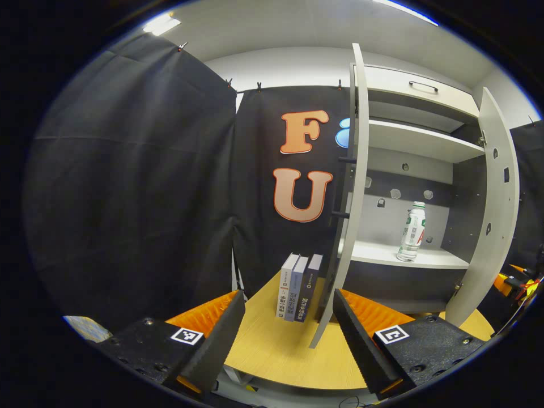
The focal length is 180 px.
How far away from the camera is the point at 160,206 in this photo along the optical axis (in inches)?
23.91

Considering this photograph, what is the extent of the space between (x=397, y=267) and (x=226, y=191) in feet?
3.18

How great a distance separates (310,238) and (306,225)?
0.266ft

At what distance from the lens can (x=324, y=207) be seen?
0.92m

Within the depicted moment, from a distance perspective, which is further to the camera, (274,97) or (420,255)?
(274,97)

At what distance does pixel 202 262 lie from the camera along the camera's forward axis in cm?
86.7

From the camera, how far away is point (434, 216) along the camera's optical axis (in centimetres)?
55.8

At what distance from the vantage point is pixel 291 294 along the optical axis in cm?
53.4

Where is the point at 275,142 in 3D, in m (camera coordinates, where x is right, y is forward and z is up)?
(0.012, 1.001, 0.406)

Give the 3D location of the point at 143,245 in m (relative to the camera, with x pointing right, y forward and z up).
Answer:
(-0.482, 0.533, -0.169)

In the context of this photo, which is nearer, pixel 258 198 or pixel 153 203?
pixel 153 203

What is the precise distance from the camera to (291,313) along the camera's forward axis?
21.67 inches

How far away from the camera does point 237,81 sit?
1069mm

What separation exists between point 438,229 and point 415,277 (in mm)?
274

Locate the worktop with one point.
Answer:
[280,351]

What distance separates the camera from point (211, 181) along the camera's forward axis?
35.92 inches

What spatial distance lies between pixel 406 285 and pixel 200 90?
54.12 inches

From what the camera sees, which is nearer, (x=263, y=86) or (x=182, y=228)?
(x=182, y=228)
